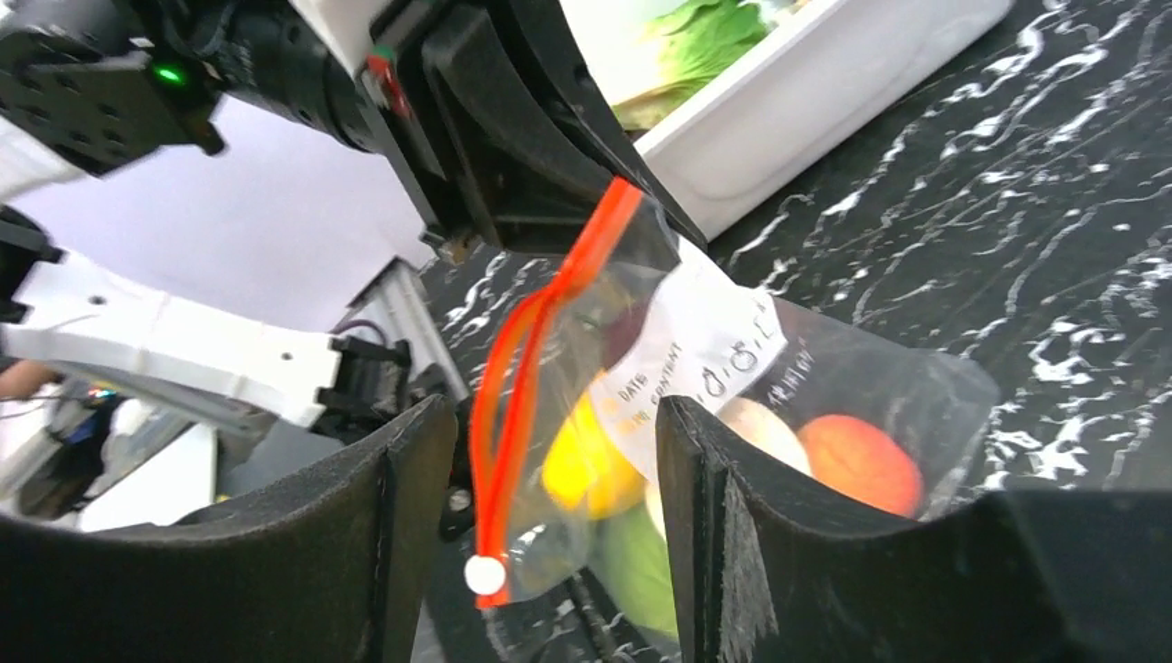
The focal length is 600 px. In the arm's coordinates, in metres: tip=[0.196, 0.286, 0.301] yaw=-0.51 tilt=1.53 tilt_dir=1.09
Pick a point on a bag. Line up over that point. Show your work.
Bag: pixel (640, 330)
Going straight down, the gripper lands at: (831, 613)
Gap right in the picture ≈ 0.004 m
Gap up in the picture ≈ 0.053 m
Picture right, in the arm's axes = (cos(yaw), sin(yaw)) = (cos(-0.51), sin(-0.51)) = (0.873, -0.488)
Picture up, in the arm's axes = (-sin(yaw), cos(yaw)) = (0.488, 0.873)
Move = gap right * picture right + gap up * picture up = 0.004 * (0.873, -0.488) + 0.053 * (0.488, 0.873) = (0.029, 0.044) m
Goal = tip + move = (0.196, 0.286) + (0.029, 0.044) = (0.225, 0.330) m
Distance to move = sqrt(0.029^2 + 0.044^2) = 0.053 m
Lined up to begin with (within 0.02 m)? 0.053 >= 0.02, so no
